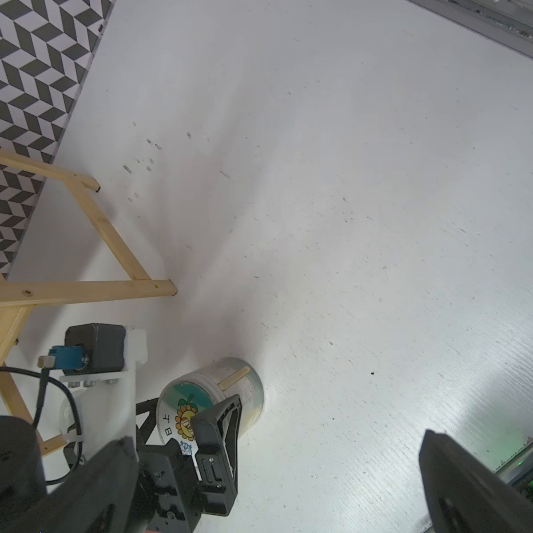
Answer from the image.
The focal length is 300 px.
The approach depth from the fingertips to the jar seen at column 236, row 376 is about 17 centimetres.
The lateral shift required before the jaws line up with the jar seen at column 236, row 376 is 2 centimetres left.
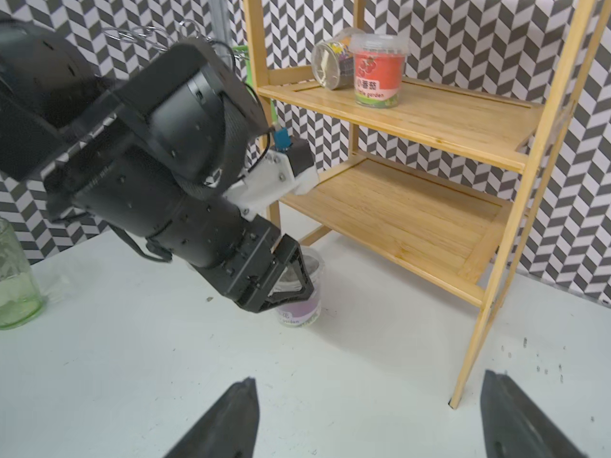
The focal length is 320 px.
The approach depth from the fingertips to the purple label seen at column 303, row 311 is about 29 centimetres.
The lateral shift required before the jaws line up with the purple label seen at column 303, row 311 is 6 centimetres left.
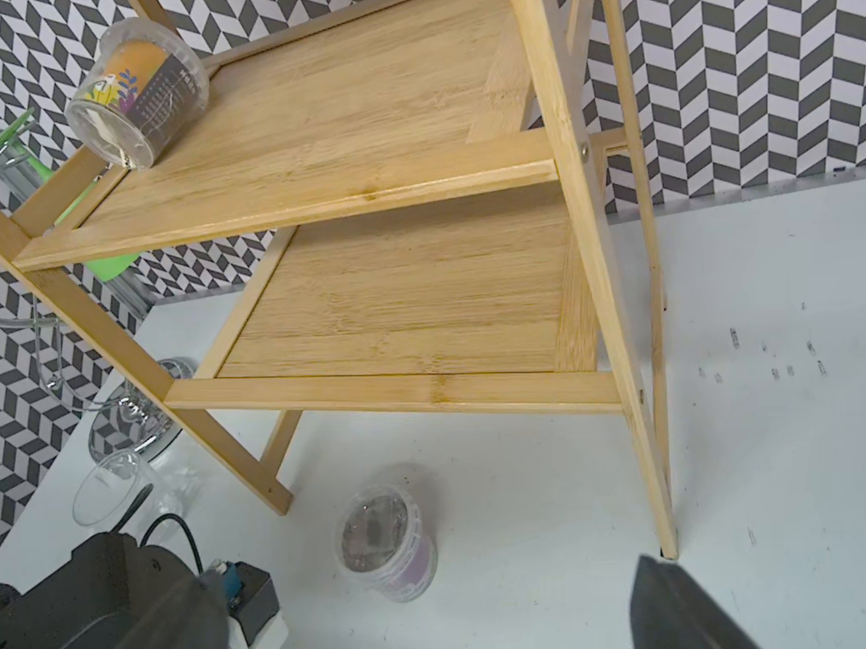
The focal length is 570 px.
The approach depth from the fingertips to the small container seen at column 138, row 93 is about 29 centimetres.
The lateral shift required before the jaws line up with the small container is 15 centimetres left.
